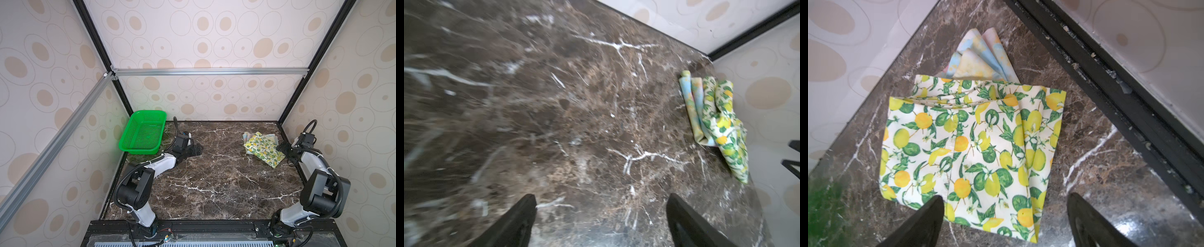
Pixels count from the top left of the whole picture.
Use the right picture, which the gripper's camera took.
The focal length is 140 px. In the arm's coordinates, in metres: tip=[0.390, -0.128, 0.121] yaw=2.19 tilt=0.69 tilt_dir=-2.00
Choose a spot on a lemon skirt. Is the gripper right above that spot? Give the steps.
Lemon skirt: pixel (971, 149)
Spot straight below the gripper: (1028, 175)
Error right in the picture: about -0.077 m
Error up in the picture: about 0.027 m
Picture right, in the arm's axes = (cos(yaw), sin(yaw)) = (cos(2.19), sin(2.19)) = (-0.580, 0.814)
Picture up, in the arm's axes = (-sin(yaw), cos(yaw)) = (-0.814, -0.580)
Move = error right * picture right + error up * picture up = -0.077 * (-0.580, 0.814) + 0.027 * (-0.814, -0.580) = (0.023, -0.078) m
Goal = tip + move = (0.390, -0.128) + (0.023, -0.078) = (0.413, -0.206) m
Length of the move = sqrt(0.023^2 + (-0.078)^2) = 0.081 m
Lined up (within 0.02 m)? 0.081 >= 0.02, so no
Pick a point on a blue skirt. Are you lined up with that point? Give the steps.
Blue skirt: pixel (979, 53)
Spot straight below the gripper: (1028, 175)
Error right in the picture: about -0.072 m
Error up in the picture: about 0.161 m
Picture right, in the arm's axes = (cos(yaw), sin(yaw)) = (cos(2.19), sin(2.19)) = (-0.580, 0.814)
Picture up, in the arm's axes = (-sin(yaw), cos(yaw)) = (-0.814, -0.580)
Move = error right * picture right + error up * picture up = -0.072 * (-0.580, 0.814) + 0.161 * (-0.814, -0.580) = (-0.089, -0.152) m
Goal = tip + move = (0.390, -0.128) + (-0.089, -0.152) = (0.301, -0.280) m
Length of the move = sqrt((-0.089)^2 + (-0.152)^2) = 0.176 m
Lined up (within 0.02 m)? 0.176 >= 0.02, so no
